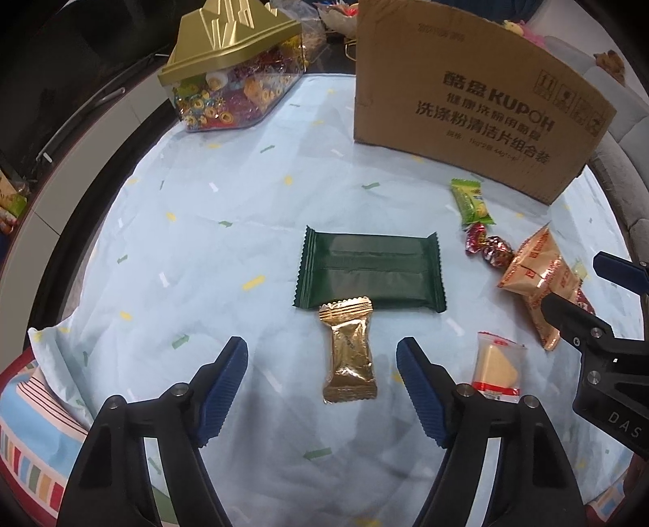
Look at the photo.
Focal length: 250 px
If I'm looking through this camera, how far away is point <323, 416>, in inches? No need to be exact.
5
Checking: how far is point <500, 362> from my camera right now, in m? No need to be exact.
0.12
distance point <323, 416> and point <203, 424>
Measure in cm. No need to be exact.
8
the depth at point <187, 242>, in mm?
175
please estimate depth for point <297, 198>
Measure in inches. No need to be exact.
7
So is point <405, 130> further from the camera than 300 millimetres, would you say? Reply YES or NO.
NO
